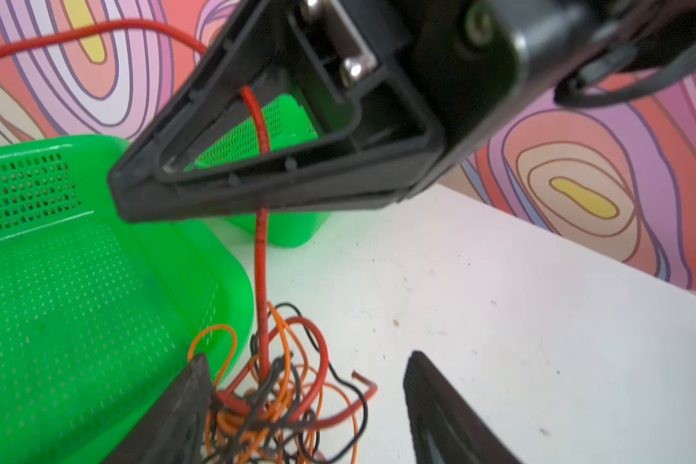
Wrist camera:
[INFO] fingertip plane to the green basket near <36, 308> (mm): 158
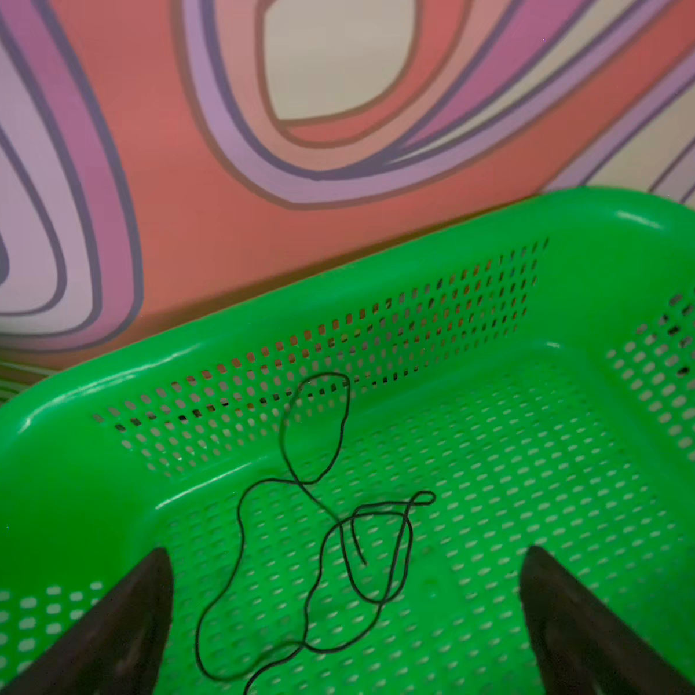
[INFO] fingertip plane to the green basket near <635, 409> (mm): 133
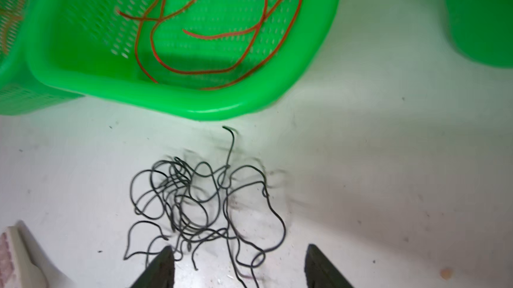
[INFO] fingertip plane to the green basket near <81, 58> (mm): 165
